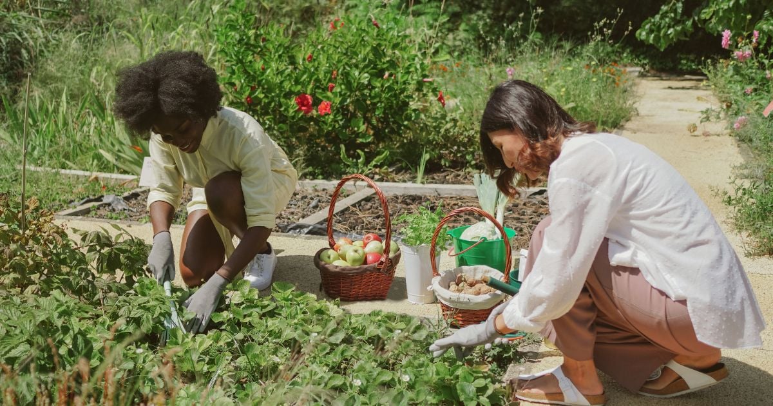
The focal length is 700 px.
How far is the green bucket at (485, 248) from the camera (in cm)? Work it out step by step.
Opposite edges: (446, 232), (513, 240)
Physical size ≈ 32.1 cm
Size in the image = √((513 − 446)² + (240 − 232)²) = 67 px
Distance from the camera = focal length × physical size ÷ size in the image = 700 × 32.1 ÷ 67 = 335.4 cm
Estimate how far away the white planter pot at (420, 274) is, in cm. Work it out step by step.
Opposite edges: (414, 245), (422, 304)
Physical size ≈ 27.6 cm
Size in the image = √((422 − 414)² + (304 − 245)²) = 60 px
Distance from the camera = focal length × physical size ÷ size in the image = 700 × 27.6 ÷ 60 = 322.0 cm
